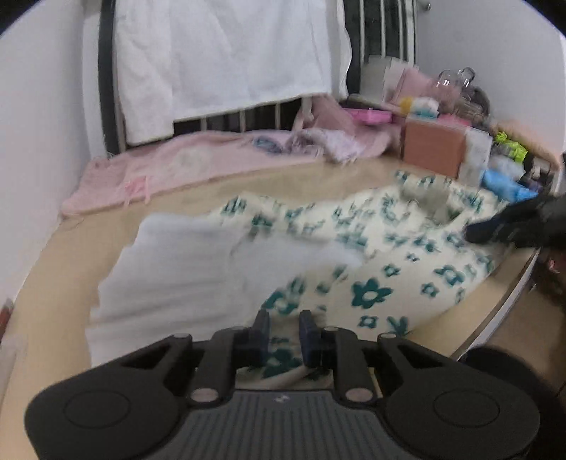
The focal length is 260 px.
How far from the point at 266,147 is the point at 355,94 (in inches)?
21.28

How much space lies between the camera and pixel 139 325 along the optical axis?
0.620 ft

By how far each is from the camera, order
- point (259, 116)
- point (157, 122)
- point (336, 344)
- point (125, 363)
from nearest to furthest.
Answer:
point (125, 363), point (336, 344), point (157, 122), point (259, 116)

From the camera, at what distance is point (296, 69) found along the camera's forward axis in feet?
2.343

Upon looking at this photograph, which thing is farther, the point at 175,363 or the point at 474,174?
the point at 474,174

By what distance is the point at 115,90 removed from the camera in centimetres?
56.5

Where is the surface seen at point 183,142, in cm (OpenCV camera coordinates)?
(-29.3, -33.5, 68.6)

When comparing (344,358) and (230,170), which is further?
(230,170)

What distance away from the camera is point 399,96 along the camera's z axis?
0.752 meters

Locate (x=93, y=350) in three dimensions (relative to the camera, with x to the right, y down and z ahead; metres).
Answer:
(-0.151, 0.074, 0.160)

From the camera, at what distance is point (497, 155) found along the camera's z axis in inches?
22.24

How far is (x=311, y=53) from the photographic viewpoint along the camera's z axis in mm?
699

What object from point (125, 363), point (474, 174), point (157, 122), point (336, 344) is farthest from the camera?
point (157, 122)

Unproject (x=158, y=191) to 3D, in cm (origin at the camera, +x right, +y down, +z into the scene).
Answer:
(-25.2, -13.2, 47.8)

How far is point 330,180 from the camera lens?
530 mm

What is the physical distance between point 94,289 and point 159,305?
0.331 ft

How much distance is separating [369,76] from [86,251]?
1104mm

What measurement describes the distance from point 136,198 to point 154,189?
44 mm

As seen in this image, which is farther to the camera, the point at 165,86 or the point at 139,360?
the point at 165,86

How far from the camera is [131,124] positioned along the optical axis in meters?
0.594

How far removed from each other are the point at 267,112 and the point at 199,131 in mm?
255

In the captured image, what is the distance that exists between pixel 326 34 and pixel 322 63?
142mm

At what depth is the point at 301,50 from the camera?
68.8 cm
